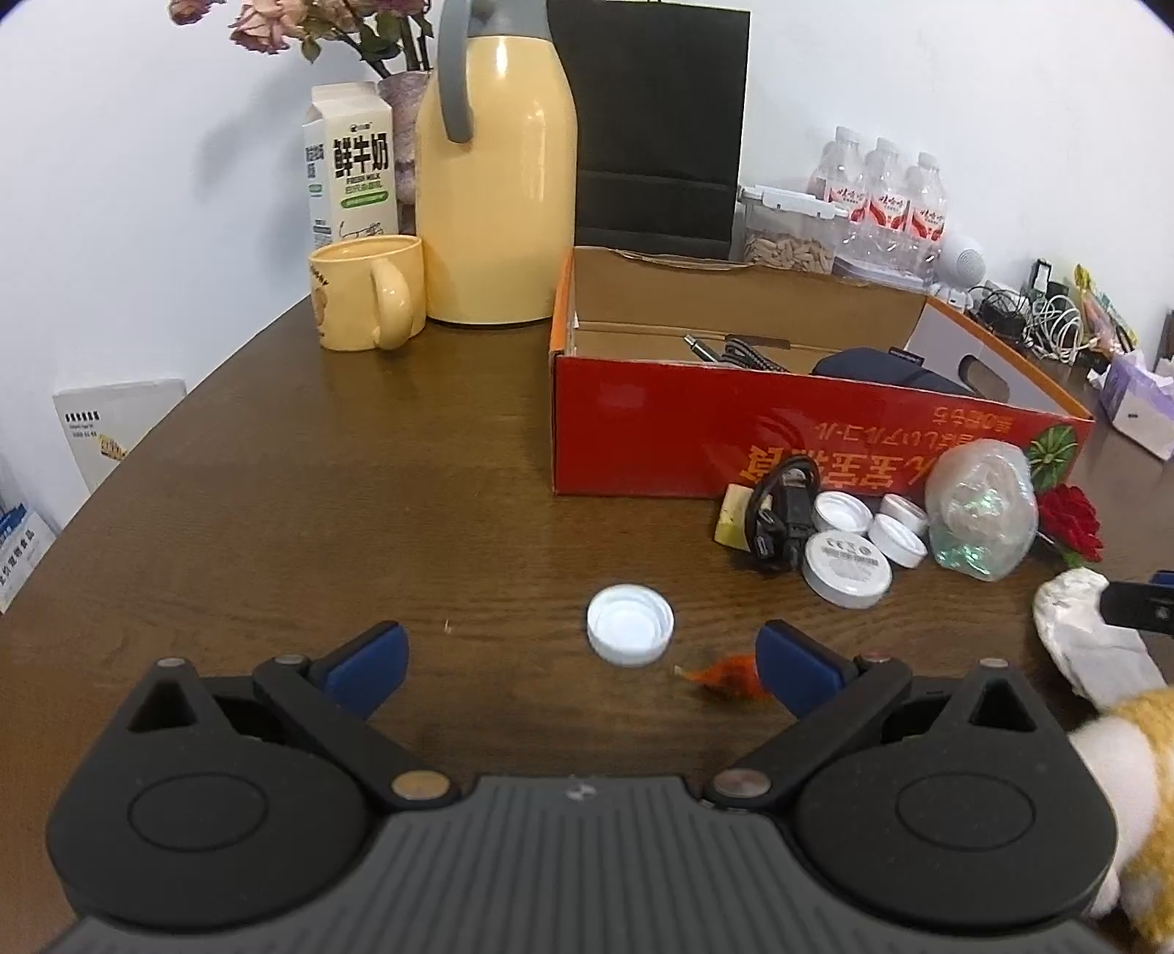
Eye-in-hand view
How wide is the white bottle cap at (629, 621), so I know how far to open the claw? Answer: 30 millimeters
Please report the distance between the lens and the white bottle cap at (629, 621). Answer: 187 millimeters
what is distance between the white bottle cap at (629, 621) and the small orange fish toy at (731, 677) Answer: 41 millimeters
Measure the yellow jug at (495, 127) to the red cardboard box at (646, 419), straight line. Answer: 285 millimeters
